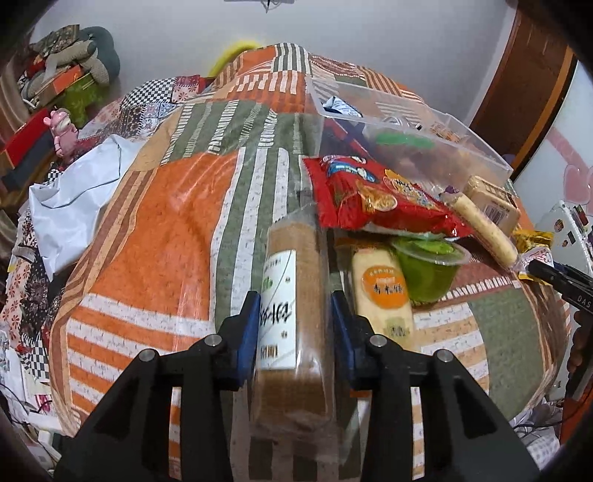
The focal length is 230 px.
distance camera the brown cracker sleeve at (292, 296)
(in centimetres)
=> It's roughly 9.0 cm from the lens.
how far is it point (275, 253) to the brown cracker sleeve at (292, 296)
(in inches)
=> Estimated: 1.0 in.
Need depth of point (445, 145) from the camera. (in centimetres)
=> Maybe 16.5 cm.
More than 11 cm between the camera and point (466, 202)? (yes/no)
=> Yes
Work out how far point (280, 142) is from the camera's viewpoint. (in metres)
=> 0.240 m from the camera.
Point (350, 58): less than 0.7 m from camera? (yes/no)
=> No
